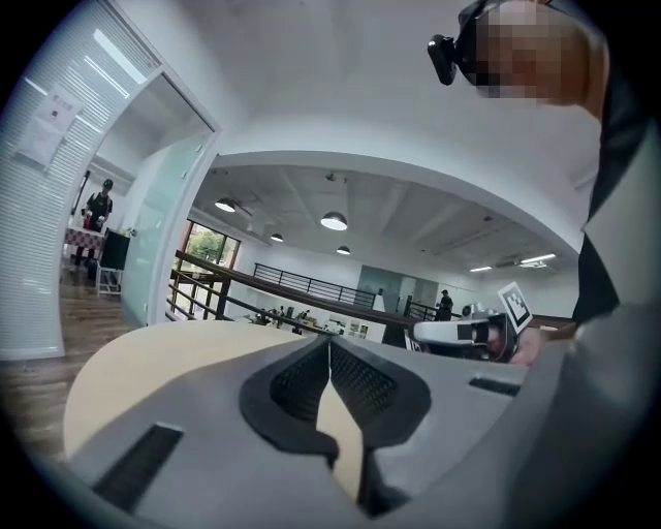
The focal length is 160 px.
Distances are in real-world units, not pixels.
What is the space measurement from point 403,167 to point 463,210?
3780 millimetres

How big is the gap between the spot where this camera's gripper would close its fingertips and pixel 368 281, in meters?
6.822

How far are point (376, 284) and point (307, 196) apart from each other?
457.2cm

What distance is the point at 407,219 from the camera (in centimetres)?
470.4

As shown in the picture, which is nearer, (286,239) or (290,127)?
(290,127)

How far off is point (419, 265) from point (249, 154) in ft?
23.595

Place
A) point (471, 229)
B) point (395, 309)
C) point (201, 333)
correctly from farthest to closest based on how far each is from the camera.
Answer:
1. point (395, 309)
2. point (471, 229)
3. point (201, 333)

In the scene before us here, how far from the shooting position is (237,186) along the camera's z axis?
14.074 feet

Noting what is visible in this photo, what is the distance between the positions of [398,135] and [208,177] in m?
4.712

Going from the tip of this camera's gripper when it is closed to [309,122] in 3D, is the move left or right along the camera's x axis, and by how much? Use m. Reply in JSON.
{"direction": "left", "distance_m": 0.222}

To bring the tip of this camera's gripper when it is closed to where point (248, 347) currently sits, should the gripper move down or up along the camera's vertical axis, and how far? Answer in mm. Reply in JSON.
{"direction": "down", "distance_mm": 317}

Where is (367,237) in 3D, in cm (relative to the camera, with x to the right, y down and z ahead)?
(162.6, -109.7, 668.5)

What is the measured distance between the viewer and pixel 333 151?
1162 mm

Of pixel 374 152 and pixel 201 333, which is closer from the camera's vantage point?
pixel 201 333

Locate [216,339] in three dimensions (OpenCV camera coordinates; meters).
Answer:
(-0.485, 0.331, 0.535)

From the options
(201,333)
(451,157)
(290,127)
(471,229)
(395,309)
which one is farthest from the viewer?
(395,309)

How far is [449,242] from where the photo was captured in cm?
527.0

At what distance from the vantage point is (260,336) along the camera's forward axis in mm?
722

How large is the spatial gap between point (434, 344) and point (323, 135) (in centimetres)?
166.3

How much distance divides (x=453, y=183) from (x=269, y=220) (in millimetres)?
5224

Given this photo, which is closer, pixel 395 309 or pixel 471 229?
pixel 471 229

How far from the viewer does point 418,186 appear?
10.345 feet

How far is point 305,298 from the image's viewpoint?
1.070 metres

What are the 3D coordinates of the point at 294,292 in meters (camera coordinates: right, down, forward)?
(-0.255, 0.223, 1.091)

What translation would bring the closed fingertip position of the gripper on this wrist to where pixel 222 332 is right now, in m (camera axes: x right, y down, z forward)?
(-0.518, 0.280, 0.504)

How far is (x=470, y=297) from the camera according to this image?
601.4 centimetres

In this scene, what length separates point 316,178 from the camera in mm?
3699
